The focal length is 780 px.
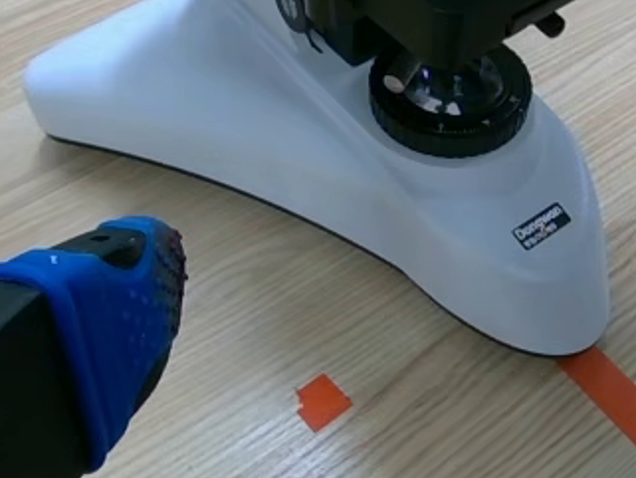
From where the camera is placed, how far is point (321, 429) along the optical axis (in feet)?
1.026

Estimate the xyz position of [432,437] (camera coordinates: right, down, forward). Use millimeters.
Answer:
(46, 79, 307)

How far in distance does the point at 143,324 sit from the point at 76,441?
18 millimetres

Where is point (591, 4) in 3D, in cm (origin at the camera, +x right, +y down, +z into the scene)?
(16.6, -14.2, 46.4)

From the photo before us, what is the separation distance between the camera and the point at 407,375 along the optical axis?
325 millimetres

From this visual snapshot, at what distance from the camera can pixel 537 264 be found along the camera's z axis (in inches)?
11.56

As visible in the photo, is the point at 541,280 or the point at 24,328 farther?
the point at 541,280

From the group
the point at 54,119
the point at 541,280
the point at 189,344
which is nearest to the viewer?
the point at 541,280

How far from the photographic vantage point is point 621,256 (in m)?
0.354

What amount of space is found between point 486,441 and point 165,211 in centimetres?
18.7

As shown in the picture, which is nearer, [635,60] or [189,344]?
[189,344]

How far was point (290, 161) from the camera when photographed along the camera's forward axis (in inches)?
13.33

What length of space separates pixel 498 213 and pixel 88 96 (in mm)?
204

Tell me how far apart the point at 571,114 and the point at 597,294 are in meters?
0.139

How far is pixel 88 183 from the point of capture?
15.70 inches

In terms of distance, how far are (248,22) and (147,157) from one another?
88mm

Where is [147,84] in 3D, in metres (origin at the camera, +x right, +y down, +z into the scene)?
(-0.077, -0.071, 0.368)

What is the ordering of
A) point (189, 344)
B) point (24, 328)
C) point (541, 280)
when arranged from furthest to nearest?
point (189, 344)
point (541, 280)
point (24, 328)

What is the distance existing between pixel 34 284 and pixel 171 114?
27.6cm

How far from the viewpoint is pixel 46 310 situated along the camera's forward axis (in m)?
0.095

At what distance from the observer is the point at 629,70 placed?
0.428 metres

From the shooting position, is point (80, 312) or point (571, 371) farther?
point (571, 371)

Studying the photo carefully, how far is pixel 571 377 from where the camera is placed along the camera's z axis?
12.53 inches
